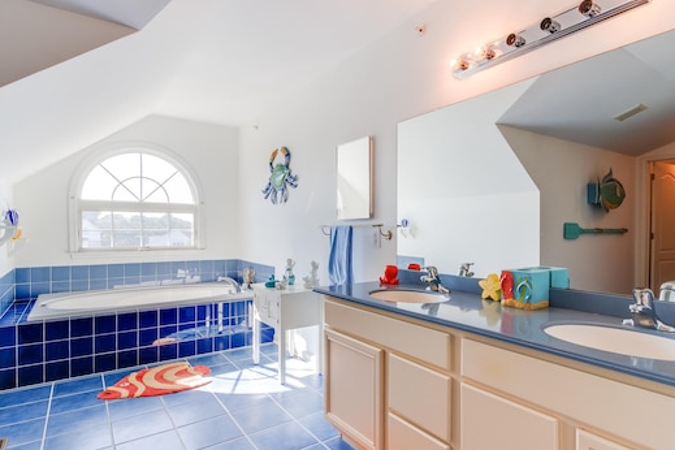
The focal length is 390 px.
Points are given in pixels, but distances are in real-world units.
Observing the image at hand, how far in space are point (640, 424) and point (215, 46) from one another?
293 centimetres

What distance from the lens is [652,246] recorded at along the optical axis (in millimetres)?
1391

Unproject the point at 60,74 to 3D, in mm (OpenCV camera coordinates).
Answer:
(-1133, -612, 1713)

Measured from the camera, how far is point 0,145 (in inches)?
89.5

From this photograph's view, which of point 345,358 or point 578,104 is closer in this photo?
point 578,104

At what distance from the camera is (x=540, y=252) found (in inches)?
65.8

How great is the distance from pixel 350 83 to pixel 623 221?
79.3 inches

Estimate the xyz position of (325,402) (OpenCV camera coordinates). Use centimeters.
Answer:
(-6, 98, 211)

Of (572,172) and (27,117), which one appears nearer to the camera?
(572,172)

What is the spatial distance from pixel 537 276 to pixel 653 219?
1.50ft

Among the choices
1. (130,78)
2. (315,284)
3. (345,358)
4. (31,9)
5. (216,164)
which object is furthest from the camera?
(216,164)

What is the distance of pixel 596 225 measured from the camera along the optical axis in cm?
153

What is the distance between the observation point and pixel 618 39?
4.73 ft

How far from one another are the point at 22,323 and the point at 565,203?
352 cm

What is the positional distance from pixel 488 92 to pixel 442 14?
0.58m

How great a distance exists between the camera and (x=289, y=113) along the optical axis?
369 cm

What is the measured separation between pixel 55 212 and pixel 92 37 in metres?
3.07

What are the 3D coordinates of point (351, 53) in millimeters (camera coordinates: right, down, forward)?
(110, -1212, 2841)

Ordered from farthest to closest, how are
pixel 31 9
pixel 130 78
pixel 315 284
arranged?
pixel 315 284
pixel 130 78
pixel 31 9

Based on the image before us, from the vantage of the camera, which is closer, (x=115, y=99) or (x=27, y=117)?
(x=27, y=117)

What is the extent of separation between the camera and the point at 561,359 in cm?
101

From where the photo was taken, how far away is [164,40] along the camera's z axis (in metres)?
2.13

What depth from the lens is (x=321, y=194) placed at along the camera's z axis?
10.6ft
